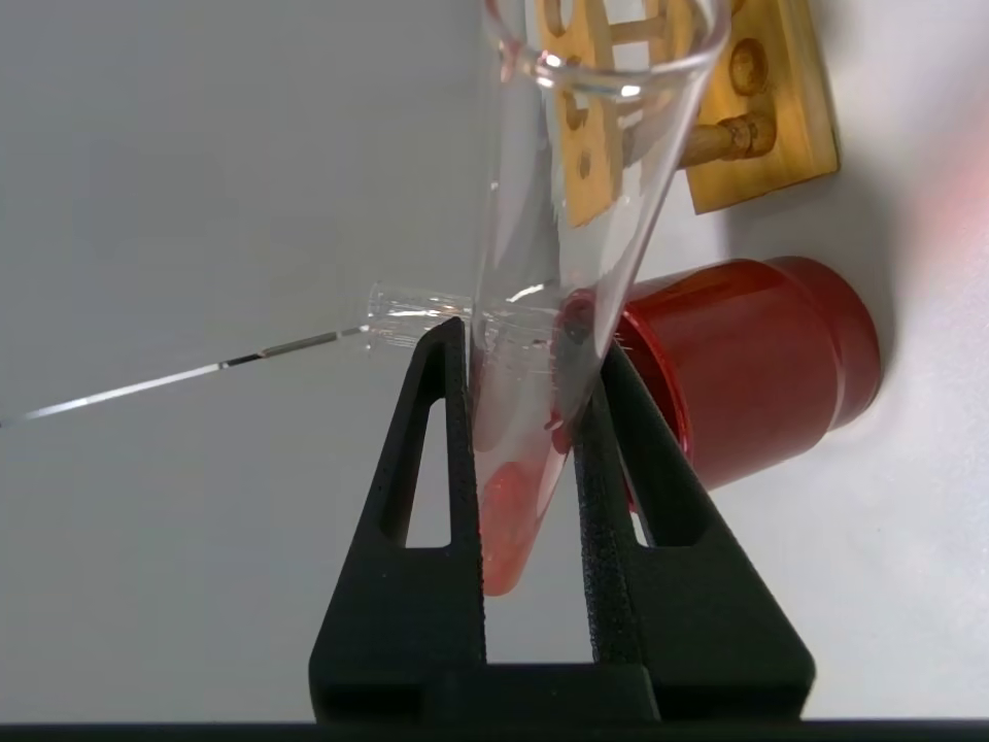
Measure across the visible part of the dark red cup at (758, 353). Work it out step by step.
Real span: about 7.1 cm
Opposite edges: (707, 268), (813, 444)
Apparent span = sqrt((813 - 707)^2 + (444 - 268)^2) = 205 px
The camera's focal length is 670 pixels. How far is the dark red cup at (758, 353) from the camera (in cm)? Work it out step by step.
Distance from the camera = focal length * real span / apparent span = 670 * 7.1 / 205 = 23.2 cm
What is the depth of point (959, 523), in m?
0.22
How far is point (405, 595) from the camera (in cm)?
7.6
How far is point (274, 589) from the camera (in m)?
0.40
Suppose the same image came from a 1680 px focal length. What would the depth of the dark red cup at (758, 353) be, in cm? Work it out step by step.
Distance from the camera = focal length * real span / apparent span = 1680 * 7.1 / 205 = 58.2 cm
